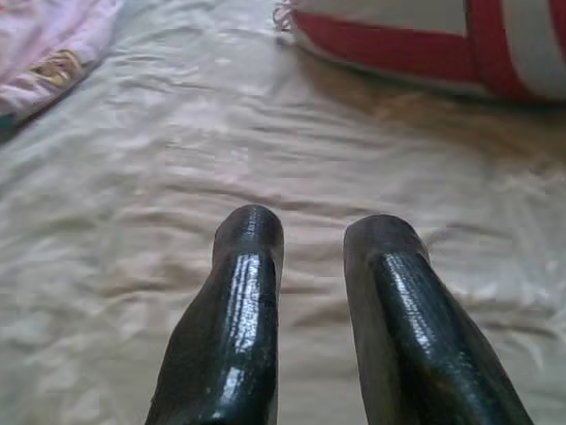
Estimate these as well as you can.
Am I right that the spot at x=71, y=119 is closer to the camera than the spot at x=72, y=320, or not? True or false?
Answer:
False
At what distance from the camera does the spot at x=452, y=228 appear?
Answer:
0.441 m
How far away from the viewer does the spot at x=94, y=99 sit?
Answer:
0.514 m
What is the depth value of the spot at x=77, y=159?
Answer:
0.432 m
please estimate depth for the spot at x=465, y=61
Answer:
0.585 m
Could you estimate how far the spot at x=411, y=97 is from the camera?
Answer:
0.639 m
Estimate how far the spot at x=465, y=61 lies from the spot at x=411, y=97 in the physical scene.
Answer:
0.089 m
